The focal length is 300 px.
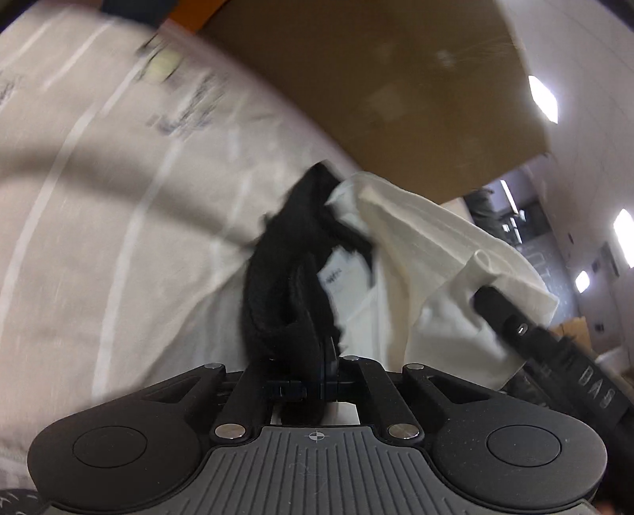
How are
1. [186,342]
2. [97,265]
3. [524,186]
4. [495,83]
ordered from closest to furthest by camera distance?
[97,265], [186,342], [495,83], [524,186]

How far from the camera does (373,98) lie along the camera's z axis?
28.5 cm

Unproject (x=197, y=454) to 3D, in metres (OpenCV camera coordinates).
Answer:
(-0.025, 0.038, 0.050)

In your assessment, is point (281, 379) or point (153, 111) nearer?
point (281, 379)

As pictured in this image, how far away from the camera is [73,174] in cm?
7.7

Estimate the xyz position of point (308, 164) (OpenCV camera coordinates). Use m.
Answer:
(-0.008, -0.090, 0.235)

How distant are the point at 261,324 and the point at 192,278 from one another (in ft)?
0.116

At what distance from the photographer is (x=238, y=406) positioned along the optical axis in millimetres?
70

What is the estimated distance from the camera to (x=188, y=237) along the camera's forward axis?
119mm

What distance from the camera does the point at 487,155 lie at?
1.098 feet

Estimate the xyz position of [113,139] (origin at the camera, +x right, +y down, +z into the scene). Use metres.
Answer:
(-0.089, -0.058, 0.096)

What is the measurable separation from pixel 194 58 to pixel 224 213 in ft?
0.433

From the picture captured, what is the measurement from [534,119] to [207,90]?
1.262ft

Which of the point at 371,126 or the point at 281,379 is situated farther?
the point at 371,126

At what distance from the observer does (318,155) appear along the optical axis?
0.856 feet

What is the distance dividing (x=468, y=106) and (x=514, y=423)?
348 mm

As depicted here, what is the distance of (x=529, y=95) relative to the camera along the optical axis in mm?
247

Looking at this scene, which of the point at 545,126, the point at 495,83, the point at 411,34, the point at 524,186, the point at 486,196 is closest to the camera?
the point at 411,34

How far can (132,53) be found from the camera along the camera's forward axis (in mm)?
114

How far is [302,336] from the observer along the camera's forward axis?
0.107 m

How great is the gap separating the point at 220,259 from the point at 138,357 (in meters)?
0.058

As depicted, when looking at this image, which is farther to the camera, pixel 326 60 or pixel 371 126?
pixel 371 126

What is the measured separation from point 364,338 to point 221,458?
0.159 m
